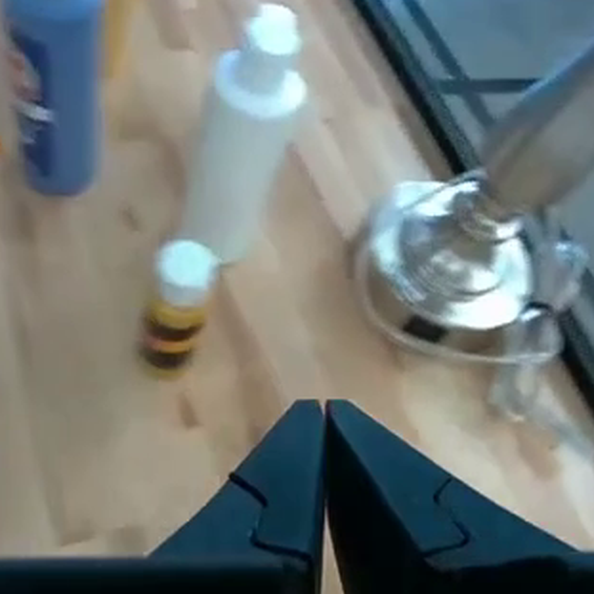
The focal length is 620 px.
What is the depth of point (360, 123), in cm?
52.9
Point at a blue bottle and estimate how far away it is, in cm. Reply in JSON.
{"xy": [54, 142], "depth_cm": 37.0}
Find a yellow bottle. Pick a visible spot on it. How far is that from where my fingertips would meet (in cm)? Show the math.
Where the fingertips would meet: pixel (338, 432), depth ≈ 10.9 cm
Yellow bottle: pixel (186, 266), depth ≈ 29.3 cm
Forward = object depth - fingertip depth = 29.3 - 10.9 = 18.4 cm
Right of the fingertips ≈ -5.4 cm
Down from the fingertips ≈ -4.7 cm
Total distance = sqrt(forward^2 + right^2 + down^2) = sqrt(18.4^2 + (-5.4)^2 + (-4.7)^2) = 19.7 cm
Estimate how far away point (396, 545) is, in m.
0.067
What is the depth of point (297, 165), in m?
0.485
